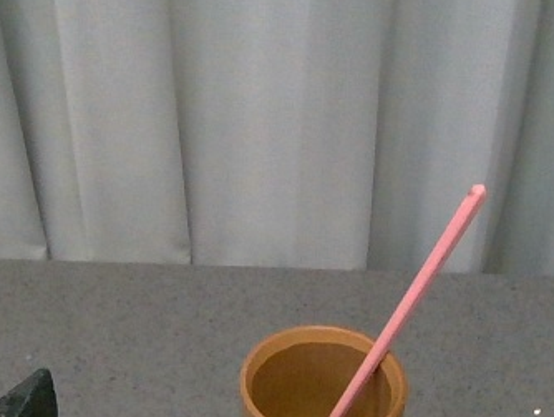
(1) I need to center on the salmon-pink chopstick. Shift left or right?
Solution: right
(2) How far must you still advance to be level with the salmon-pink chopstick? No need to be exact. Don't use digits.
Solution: twenty centimetres
